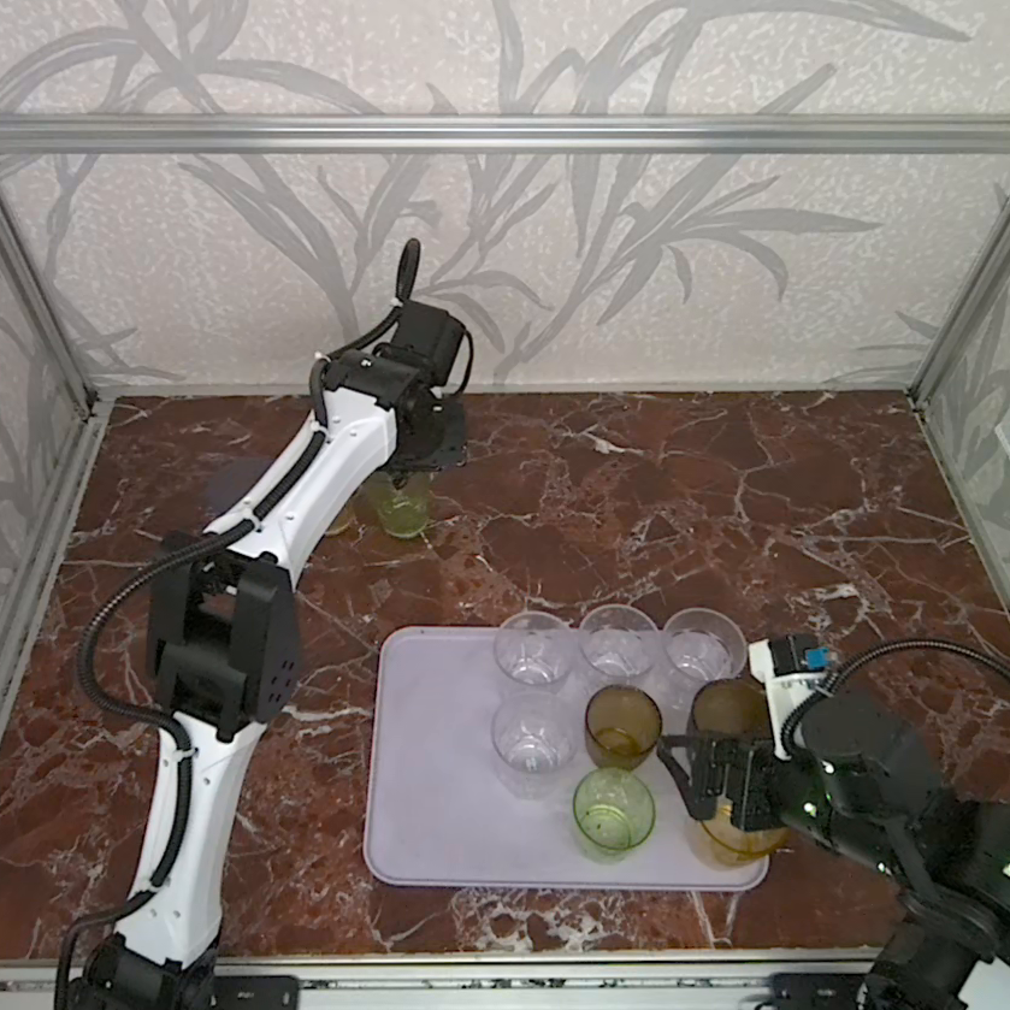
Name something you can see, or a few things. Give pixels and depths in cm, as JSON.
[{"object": "olive green textured cup", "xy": [620, 727], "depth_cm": 90.6}, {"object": "green cup back", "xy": [614, 808], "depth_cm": 86.5}, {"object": "lilac plastic tray", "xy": [476, 762], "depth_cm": 90.0}, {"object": "clear cup", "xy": [618, 642], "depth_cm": 94.0}, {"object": "clear faceted cup", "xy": [708, 643], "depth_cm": 94.0}, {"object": "clear cup", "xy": [532, 647], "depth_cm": 92.7}]
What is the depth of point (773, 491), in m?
1.13
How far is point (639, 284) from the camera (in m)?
1.16
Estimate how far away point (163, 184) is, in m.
1.04
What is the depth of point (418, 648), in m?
0.98
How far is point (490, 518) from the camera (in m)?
1.11
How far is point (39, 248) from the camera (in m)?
1.09
